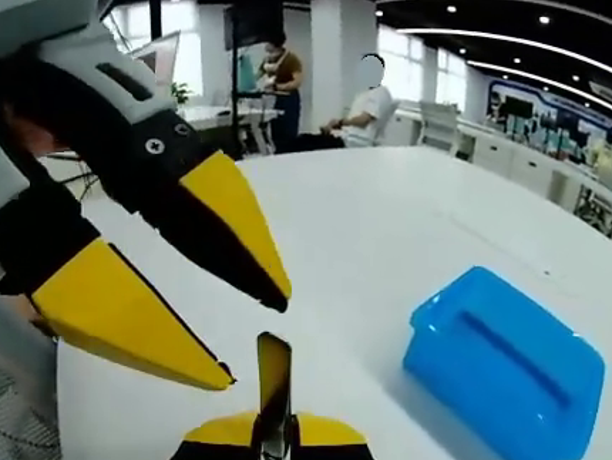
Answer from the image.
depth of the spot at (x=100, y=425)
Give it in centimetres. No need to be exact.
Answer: 14cm
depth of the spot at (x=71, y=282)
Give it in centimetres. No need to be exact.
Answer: 5cm
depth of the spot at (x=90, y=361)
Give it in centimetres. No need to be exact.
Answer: 19cm
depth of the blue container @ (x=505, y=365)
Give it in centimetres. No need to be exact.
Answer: 21cm
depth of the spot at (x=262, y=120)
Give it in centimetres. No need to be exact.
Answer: 211cm
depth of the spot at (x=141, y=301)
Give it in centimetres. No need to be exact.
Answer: 6cm
